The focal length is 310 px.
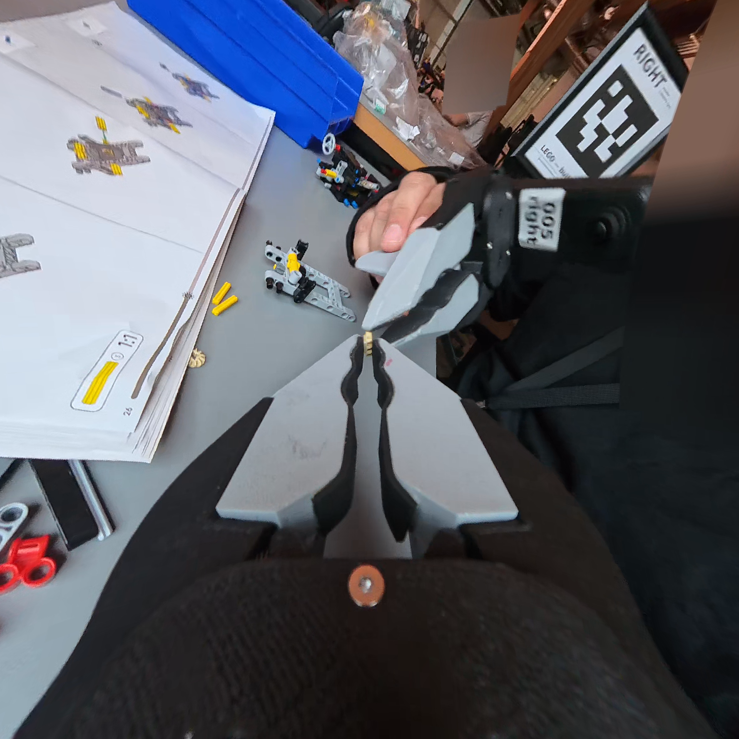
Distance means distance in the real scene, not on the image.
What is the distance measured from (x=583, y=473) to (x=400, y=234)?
0.231 metres

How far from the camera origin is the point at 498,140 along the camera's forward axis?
99.45 inches

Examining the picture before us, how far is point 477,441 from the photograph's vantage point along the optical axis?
81 mm

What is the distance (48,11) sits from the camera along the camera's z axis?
11.53 inches

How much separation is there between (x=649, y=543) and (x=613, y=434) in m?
0.075

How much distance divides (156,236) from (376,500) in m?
0.222

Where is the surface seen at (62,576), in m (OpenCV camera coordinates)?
(-0.105, 0.071, 0.106)

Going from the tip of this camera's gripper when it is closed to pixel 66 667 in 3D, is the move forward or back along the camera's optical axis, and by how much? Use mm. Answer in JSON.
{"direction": "back", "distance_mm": 107}

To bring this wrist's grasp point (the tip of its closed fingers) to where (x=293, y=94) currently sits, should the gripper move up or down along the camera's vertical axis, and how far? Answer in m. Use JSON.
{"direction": "up", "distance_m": 0.366}

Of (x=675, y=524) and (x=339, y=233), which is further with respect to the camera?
(x=339, y=233)

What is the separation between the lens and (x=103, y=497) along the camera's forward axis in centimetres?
12.4

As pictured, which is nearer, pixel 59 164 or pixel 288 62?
pixel 59 164

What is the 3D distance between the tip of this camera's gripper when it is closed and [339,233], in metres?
0.280

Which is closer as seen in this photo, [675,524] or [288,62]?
[675,524]

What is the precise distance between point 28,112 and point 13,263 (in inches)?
5.21

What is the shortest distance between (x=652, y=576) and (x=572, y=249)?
0.730 ft

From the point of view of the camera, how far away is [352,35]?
24.52 inches

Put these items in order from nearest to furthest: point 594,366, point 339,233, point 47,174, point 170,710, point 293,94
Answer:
point 170,710 → point 47,174 → point 594,366 → point 339,233 → point 293,94

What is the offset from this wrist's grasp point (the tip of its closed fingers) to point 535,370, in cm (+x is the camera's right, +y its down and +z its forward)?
(16.8, 1.6, 16.0)

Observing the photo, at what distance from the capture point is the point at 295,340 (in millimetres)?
234

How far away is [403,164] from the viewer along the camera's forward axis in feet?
2.115

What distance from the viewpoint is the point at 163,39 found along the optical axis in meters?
0.411

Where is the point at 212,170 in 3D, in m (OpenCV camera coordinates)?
(-0.145, -0.185, 0.288)

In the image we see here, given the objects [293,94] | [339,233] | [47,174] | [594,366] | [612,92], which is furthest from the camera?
[612,92]

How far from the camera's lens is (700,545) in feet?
0.636

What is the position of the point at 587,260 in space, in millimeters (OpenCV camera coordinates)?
(141, -70, 199)

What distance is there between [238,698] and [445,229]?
0.179 meters
